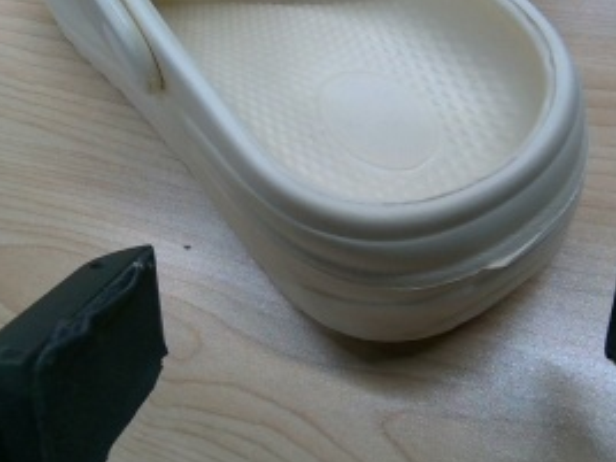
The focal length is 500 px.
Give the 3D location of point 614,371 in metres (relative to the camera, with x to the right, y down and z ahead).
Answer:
(0.074, 0.034, 0.115)

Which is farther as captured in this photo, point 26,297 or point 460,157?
point 26,297

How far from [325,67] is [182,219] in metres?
0.07

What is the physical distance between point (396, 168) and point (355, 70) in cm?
3.9

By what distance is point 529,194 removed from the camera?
91mm

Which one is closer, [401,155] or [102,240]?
[401,155]

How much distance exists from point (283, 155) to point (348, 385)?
61 millimetres

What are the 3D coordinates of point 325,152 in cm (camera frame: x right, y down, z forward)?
(0.5, -2.0, 12.6)

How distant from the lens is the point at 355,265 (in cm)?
9.8

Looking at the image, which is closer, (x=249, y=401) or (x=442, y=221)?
(x=442, y=221)

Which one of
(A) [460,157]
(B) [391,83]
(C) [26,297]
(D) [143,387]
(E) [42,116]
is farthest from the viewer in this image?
(E) [42,116]

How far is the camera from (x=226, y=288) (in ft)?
0.49

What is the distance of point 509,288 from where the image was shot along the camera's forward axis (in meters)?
0.11

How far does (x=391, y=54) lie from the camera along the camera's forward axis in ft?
0.46

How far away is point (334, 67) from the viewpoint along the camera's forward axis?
14.3 cm

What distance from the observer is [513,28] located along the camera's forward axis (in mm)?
107

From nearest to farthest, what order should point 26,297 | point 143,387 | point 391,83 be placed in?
point 143,387 → point 391,83 → point 26,297

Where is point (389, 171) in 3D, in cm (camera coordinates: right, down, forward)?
(2.0, -1.4, 11.8)

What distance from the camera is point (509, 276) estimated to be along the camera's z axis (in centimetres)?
10.2

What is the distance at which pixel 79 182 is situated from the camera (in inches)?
7.31

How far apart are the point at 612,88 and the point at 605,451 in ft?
0.36

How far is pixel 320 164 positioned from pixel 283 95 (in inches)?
1.17
